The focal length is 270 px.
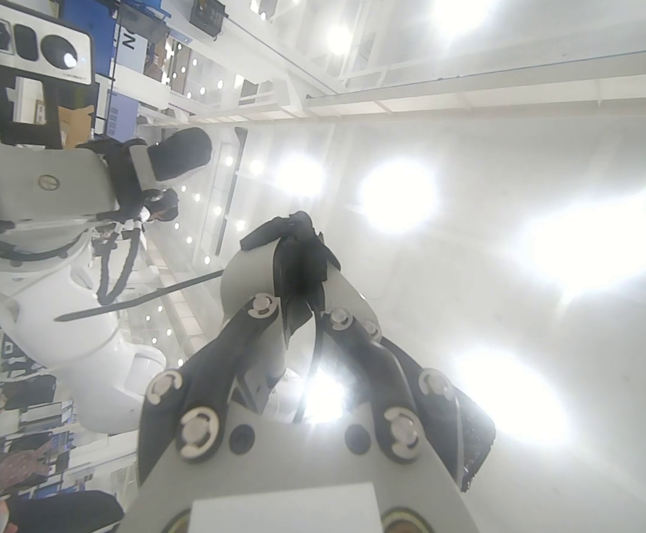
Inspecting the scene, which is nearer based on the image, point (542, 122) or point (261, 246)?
point (261, 246)

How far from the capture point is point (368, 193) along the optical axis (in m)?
4.484

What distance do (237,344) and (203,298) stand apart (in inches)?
269.93

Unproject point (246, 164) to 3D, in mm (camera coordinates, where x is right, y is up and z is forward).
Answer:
(-1846, 2465, 6126)

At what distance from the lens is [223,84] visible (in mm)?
5771

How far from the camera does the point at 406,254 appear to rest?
4075 mm

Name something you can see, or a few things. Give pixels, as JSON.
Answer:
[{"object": "black zip tie", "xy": [141, 298]}]

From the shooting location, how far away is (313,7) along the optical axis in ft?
15.299

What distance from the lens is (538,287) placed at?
323.6 cm

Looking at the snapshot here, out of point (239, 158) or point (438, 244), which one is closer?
point (438, 244)

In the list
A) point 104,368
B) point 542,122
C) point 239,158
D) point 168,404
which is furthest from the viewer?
point 239,158

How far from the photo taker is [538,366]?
3240 millimetres

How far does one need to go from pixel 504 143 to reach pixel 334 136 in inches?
106.13

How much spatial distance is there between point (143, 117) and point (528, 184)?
7041 mm

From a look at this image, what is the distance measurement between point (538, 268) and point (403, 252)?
1540 mm

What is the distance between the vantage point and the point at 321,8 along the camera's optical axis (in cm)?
459.7

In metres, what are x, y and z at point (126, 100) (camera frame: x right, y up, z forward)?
(-3.687, 3.123, 4.567)

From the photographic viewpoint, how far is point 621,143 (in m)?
2.955
